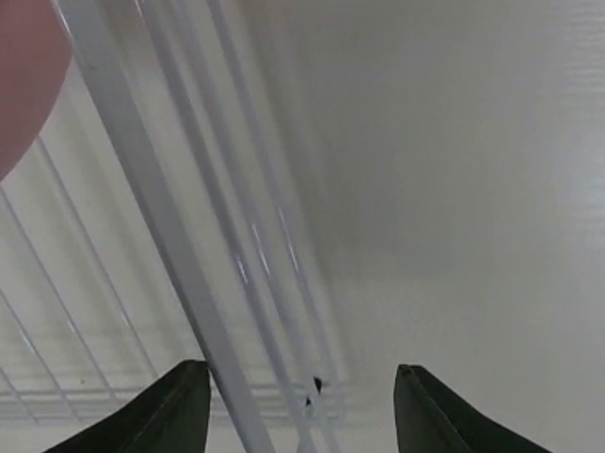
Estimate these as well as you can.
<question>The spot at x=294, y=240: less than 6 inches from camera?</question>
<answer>nope</answer>
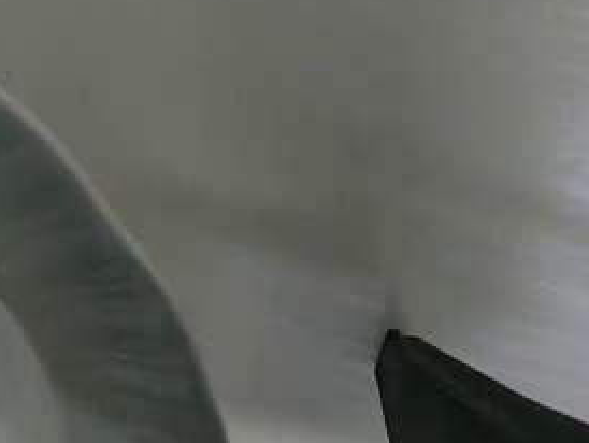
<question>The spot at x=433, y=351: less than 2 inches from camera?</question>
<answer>nope</answer>
